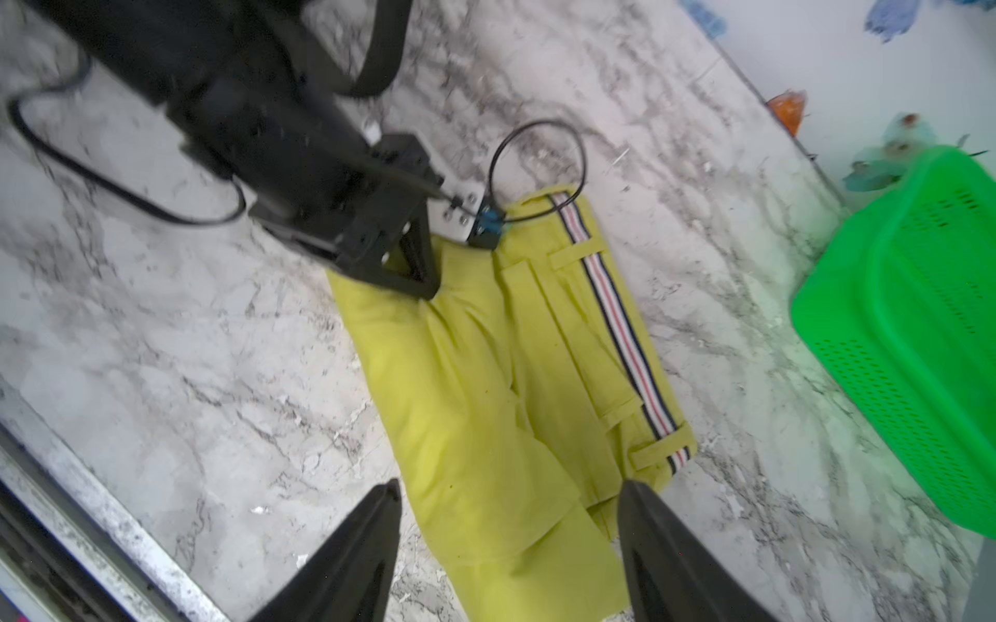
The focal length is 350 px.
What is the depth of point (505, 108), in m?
0.356
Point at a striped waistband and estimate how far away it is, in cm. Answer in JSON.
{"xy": [620, 323], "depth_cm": 30.9}
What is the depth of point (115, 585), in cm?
21.8
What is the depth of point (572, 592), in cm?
20.2
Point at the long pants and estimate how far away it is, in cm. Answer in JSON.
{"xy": [485, 376], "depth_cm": 24.1}
